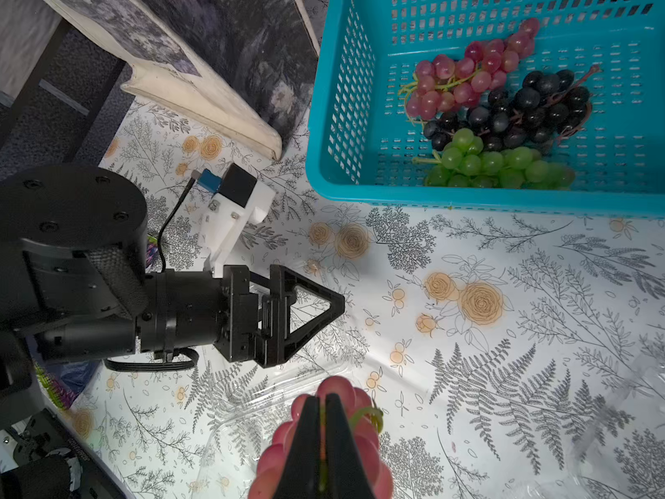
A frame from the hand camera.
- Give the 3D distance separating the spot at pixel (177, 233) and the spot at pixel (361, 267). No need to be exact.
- 269 mm.
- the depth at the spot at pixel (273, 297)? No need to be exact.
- 195 mm.
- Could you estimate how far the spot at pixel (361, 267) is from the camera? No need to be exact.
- 324 mm.
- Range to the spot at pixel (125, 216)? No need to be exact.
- 132 mm.
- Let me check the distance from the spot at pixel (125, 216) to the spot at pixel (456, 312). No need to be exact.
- 289 mm.
